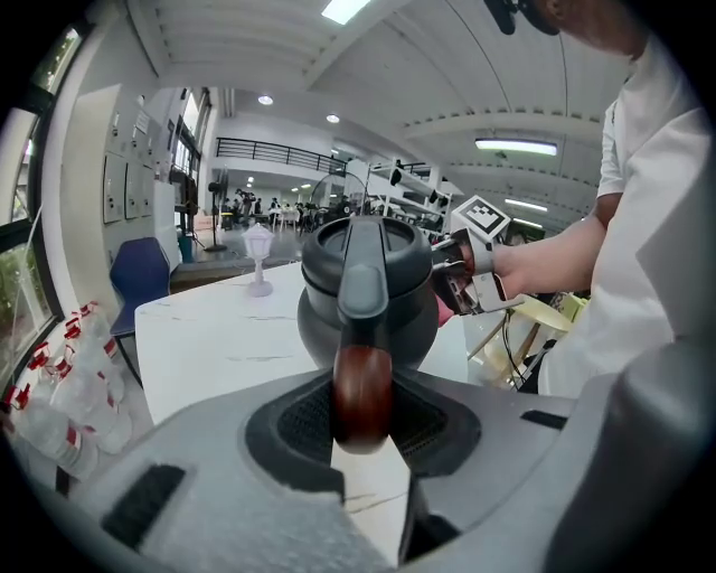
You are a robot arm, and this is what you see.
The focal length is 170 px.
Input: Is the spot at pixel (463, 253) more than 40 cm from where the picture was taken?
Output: No.
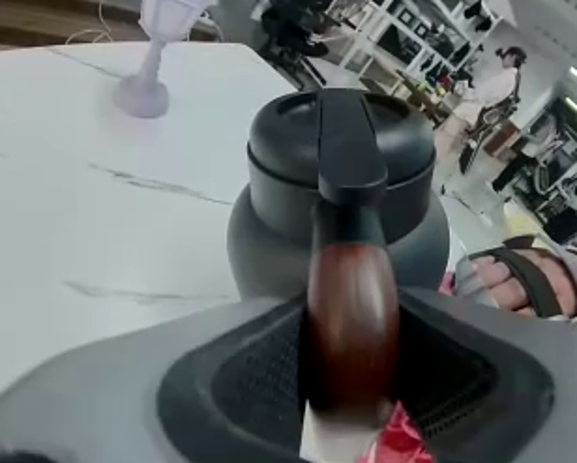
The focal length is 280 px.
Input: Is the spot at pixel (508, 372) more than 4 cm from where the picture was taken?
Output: Yes.
